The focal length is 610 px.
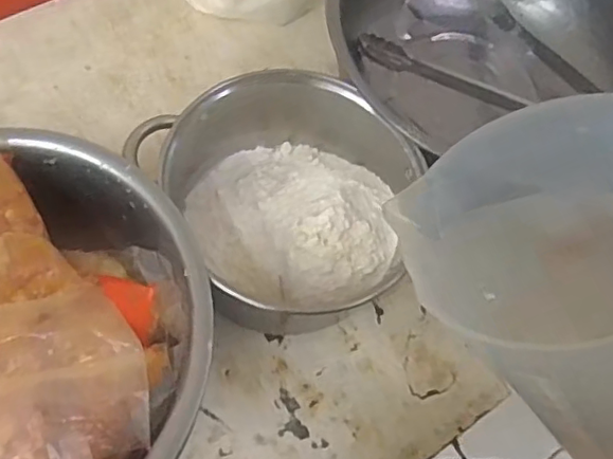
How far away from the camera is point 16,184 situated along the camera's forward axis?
48.4 centimetres

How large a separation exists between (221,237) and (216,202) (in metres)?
0.041

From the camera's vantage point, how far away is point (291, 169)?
2.097 feet

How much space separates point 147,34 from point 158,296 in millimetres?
362

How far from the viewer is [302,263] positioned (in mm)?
571

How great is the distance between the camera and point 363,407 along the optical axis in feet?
1.951

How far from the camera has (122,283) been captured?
51.9cm

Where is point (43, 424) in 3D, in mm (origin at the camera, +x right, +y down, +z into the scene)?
(-186, 137, 427)

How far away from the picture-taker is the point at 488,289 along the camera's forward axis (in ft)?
1.604

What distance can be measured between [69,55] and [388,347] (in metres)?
0.487

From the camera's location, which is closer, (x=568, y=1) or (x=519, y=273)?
(x=519, y=273)

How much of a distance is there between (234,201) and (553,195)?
0.291 meters

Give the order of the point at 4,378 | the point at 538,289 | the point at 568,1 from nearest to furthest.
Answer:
the point at 4,378, the point at 538,289, the point at 568,1

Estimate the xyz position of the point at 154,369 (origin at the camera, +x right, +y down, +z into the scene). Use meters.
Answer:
(-0.121, 0.109, 0.482)

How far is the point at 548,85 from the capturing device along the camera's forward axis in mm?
758

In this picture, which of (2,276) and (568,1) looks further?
(568,1)

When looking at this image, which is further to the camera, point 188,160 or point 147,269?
point 188,160

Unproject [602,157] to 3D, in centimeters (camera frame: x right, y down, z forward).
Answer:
(21.2, -5.4, 46.8)

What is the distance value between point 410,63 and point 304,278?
0.283 m

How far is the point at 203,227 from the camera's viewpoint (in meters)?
0.615

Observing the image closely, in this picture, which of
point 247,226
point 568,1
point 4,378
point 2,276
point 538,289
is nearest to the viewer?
point 4,378

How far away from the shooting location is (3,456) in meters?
0.417

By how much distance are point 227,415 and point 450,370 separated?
0.713ft
